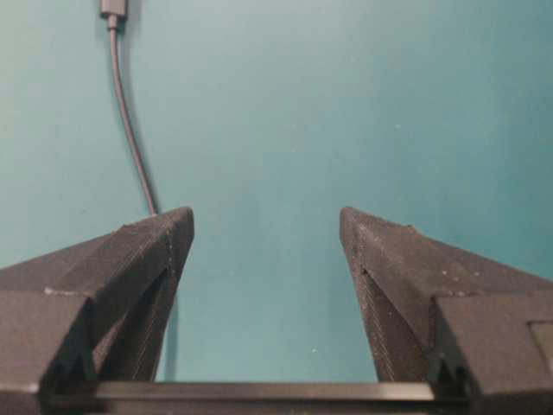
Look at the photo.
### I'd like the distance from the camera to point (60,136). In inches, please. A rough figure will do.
About 10 in.

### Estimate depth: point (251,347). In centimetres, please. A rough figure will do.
About 25 cm.

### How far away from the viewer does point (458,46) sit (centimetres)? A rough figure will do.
About 30 cm.

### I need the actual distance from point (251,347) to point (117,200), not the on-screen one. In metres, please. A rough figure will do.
About 0.09 m.

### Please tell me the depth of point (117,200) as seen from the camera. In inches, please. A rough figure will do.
About 10 in.

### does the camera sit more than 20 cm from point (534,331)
Nope.

